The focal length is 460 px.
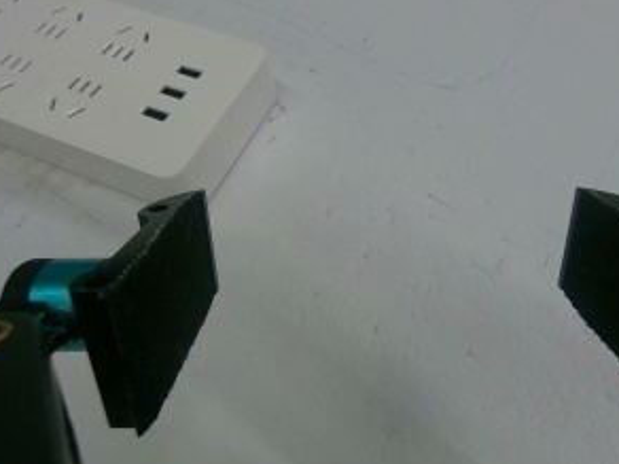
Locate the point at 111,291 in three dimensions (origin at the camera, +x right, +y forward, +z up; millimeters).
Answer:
(-30, 74, -9)

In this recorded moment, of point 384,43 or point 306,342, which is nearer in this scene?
point 306,342

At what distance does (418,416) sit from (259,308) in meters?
0.08

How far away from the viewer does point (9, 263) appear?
215 millimetres

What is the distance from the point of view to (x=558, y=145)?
21.9 cm

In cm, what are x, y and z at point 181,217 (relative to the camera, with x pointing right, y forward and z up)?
(-2.6, 9.9, 0.3)

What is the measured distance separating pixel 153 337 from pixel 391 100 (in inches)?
7.67

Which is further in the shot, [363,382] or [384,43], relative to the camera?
[384,43]

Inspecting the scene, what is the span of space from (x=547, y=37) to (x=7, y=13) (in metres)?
0.30

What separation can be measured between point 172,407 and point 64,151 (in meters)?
0.12

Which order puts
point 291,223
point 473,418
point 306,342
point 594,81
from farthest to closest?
point 594,81
point 291,223
point 306,342
point 473,418

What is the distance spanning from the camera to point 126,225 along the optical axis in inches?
8.64

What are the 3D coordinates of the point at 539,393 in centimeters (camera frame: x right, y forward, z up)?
(8.6, 16.4, -6.0)

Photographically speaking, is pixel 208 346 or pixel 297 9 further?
pixel 297 9

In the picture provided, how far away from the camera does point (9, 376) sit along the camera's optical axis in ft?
0.20

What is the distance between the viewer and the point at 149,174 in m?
0.20

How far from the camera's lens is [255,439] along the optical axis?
16.8cm

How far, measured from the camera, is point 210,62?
0.23m

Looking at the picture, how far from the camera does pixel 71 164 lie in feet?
0.75

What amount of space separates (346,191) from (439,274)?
0.06 metres

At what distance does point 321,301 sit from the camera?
0.19m

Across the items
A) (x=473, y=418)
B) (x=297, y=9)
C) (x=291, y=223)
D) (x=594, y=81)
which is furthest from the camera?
(x=297, y=9)
